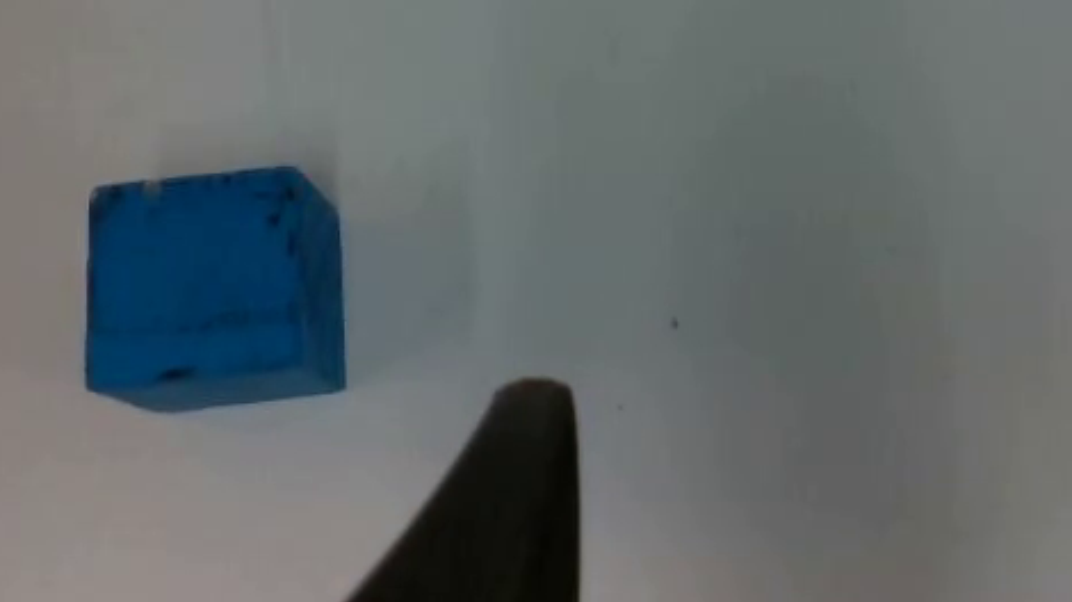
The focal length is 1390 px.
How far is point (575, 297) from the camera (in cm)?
38.0
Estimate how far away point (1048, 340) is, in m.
0.377
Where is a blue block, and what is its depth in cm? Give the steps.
Position in the image: (213, 267)
Edge pixels: (88, 295), (341, 284)
Apparent span = √((341 - 88)² + (295 - 284)²) = 253 px
True span ≈ 6.5 cm
Distance from the camera = focal length × true span / apparent span = 1390 × 6.5 / 253 = 35.7 cm
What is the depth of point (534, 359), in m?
0.374
